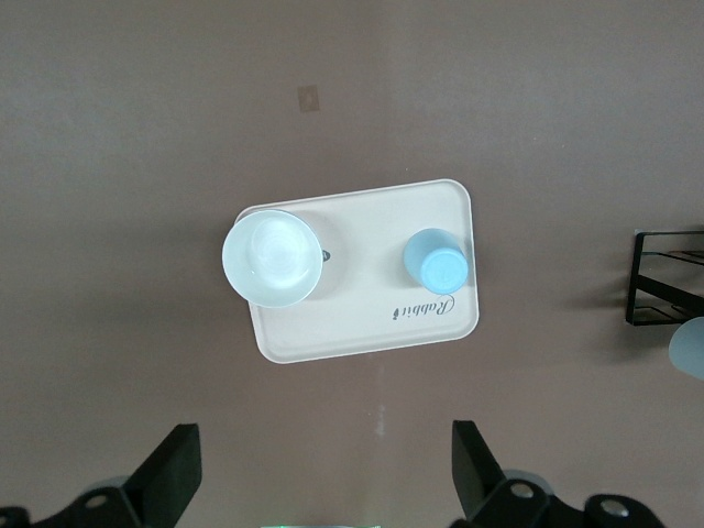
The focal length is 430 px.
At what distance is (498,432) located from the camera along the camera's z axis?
640 millimetres

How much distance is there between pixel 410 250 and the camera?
0.541 meters

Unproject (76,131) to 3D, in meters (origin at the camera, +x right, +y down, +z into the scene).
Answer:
(-0.348, -0.171, 0.526)

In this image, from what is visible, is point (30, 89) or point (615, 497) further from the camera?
point (30, 89)

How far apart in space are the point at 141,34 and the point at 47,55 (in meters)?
0.115

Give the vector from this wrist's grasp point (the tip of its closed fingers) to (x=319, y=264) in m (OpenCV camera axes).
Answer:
(-0.033, -0.067, 0.354)

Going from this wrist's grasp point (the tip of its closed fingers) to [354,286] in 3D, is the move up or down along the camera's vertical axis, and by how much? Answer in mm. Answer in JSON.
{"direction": "up", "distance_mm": 38}

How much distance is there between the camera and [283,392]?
24.30 inches

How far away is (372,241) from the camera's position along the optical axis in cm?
56.6

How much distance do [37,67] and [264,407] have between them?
0.522 metres

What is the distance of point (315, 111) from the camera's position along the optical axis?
0.526 metres

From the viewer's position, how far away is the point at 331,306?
1.925 feet

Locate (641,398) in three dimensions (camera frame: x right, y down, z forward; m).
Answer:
(0.428, 0.194, 0.632)

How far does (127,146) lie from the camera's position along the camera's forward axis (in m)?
0.532

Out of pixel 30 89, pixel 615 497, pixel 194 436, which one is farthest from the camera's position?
pixel 30 89

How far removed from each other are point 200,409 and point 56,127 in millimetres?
420

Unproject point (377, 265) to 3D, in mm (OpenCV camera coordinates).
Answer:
(30, -4, 574)

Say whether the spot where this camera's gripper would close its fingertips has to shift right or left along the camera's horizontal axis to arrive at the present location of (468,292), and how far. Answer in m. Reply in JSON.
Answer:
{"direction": "right", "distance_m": 0.165}

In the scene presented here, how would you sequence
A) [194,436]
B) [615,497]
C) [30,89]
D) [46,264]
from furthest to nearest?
[46,264], [30,89], [194,436], [615,497]

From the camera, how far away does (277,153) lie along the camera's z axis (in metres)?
0.538

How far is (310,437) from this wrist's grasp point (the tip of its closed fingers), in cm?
51.2

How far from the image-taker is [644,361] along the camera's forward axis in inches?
24.31

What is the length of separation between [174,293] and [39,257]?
7.18 inches

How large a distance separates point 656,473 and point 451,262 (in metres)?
0.520

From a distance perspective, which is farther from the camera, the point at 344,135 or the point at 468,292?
the point at 468,292

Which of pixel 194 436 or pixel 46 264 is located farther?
pixel 46 264

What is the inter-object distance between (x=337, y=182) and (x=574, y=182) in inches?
12.21
